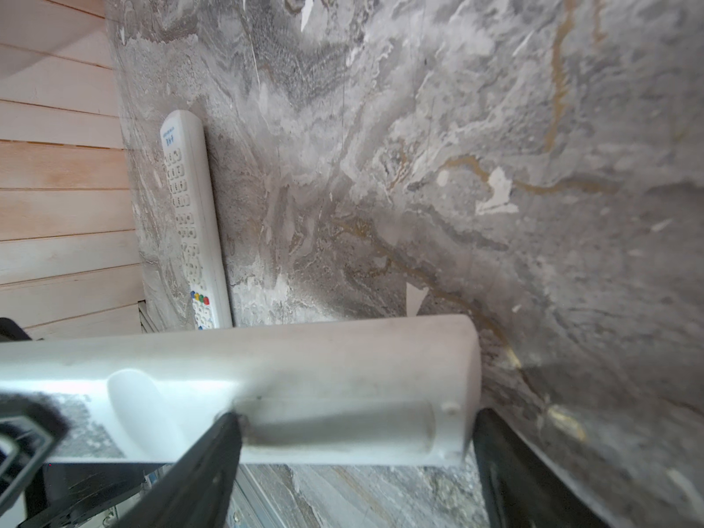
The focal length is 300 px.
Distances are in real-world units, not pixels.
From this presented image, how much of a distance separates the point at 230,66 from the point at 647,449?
252mm

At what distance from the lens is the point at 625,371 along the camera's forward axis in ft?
0.247

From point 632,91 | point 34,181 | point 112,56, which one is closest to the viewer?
point 632,91

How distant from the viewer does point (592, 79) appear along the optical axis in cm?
7.0

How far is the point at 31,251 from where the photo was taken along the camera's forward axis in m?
0.481

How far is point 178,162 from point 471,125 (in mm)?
217

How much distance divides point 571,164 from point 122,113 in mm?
563

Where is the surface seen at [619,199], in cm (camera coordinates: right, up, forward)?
(6.5, 1.5, 7.1)

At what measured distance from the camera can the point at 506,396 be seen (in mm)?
98

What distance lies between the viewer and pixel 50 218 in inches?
19.12

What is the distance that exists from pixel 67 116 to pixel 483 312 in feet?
2.173

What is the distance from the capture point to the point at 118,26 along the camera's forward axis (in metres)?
0.371

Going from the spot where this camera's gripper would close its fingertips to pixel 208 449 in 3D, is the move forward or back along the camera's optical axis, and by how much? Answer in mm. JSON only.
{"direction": "back", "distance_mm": 18}

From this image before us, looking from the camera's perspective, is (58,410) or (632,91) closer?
(632,91)

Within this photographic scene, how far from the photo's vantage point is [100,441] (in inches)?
4.15

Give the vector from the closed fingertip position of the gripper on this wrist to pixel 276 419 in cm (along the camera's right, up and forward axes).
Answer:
(-2.2, 0.6, -0.7)

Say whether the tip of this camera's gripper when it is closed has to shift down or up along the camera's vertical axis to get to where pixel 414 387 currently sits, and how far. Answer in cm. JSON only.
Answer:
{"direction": "up", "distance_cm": 1.8}

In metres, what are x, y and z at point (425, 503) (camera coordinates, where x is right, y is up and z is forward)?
(0.033, -0.099, 0.132)

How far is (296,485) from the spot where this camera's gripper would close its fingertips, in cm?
16.9

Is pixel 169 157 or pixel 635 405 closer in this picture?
pixel 635 405

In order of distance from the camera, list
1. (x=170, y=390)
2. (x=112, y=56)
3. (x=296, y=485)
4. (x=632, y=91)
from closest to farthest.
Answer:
(x=632, y=91)
(x=170, y=390)
(x=296, y=485)
(x=112, y=56)

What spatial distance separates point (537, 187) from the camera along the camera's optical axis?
0.082 meters

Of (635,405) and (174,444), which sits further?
(174,444)

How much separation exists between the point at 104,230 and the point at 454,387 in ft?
2.184

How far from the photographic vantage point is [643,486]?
0.077 meters

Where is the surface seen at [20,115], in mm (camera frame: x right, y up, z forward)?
(-491, 207, 436)

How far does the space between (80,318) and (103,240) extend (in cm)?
14.2
